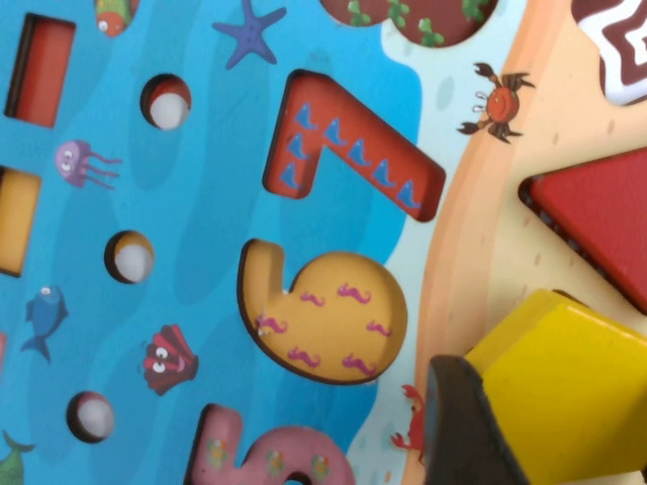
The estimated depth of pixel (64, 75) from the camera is 138 mm.
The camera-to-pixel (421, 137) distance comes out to 124 mm.
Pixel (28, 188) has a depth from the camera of 141 mm.
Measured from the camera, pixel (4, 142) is 140 mm away.
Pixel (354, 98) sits 127 mm from the camera.
